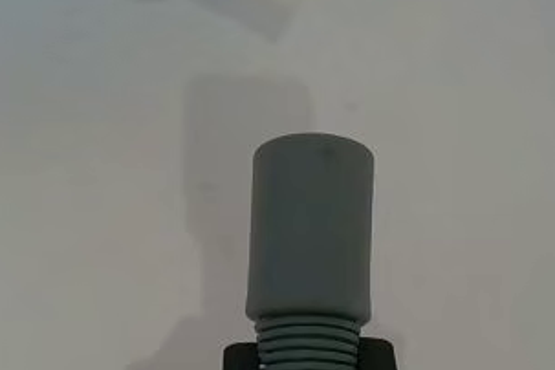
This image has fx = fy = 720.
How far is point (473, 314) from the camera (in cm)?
27.6
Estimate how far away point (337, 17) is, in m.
0.31
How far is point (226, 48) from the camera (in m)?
0.29
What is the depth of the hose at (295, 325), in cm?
16.6
